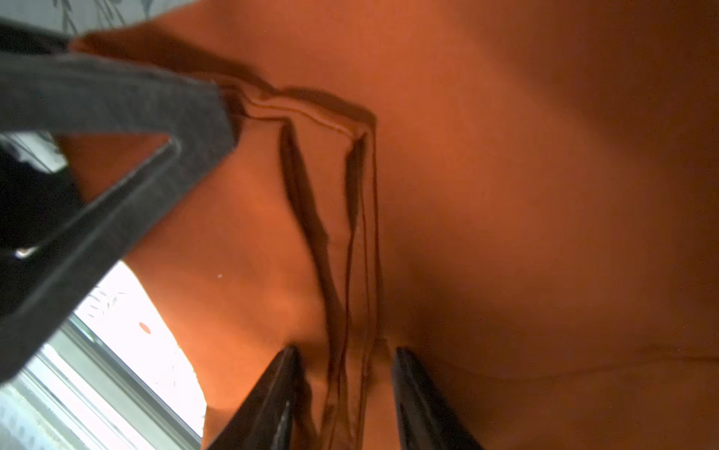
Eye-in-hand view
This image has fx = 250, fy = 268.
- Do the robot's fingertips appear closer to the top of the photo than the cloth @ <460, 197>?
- No.
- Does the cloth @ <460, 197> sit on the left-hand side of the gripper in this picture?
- No.
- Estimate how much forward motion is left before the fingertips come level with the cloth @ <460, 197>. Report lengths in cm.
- Approx. 1.1 centimeters.
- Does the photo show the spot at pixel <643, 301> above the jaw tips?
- Yes.
